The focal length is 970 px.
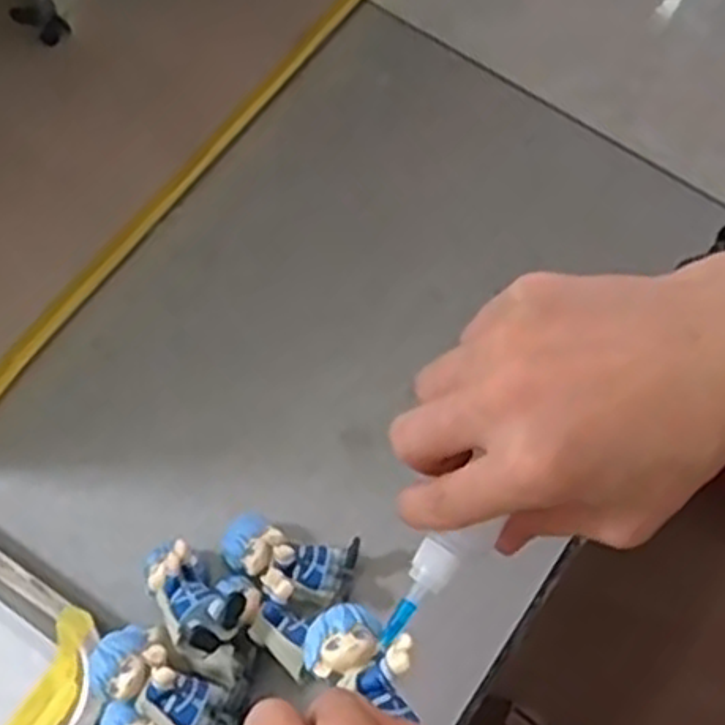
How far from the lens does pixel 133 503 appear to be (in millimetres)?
472

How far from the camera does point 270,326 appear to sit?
0.51m

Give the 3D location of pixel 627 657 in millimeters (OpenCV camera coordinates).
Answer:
(356, 397, 1308)

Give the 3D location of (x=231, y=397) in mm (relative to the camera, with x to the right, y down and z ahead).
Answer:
(-67, 18, 493)

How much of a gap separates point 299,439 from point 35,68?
0.26 meters

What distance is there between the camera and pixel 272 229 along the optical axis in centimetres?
52.8

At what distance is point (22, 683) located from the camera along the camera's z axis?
0.44 meters

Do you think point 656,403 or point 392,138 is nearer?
point 656,403

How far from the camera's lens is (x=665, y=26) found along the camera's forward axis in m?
0.58

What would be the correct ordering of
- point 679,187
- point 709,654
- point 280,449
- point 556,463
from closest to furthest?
point 556,463, point 280,449, point 679,187, point 709,654

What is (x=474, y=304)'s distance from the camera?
0.51m

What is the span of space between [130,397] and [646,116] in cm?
33.1

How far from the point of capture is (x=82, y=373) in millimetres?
493

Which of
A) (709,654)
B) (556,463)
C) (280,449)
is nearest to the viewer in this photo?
(556,463)

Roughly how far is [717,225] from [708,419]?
29.1 cm

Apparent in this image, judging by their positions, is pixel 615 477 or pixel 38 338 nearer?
pixel 615 477

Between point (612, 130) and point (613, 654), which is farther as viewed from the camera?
point (613, 654)

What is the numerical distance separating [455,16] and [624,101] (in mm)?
112

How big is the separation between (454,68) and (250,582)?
12.36 inches

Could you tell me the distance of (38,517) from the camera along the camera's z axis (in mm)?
467

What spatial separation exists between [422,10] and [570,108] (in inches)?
4.25

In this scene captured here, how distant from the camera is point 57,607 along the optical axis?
43.5 centimetres

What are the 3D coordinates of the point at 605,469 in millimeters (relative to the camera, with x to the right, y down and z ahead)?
(69, 30, 276)
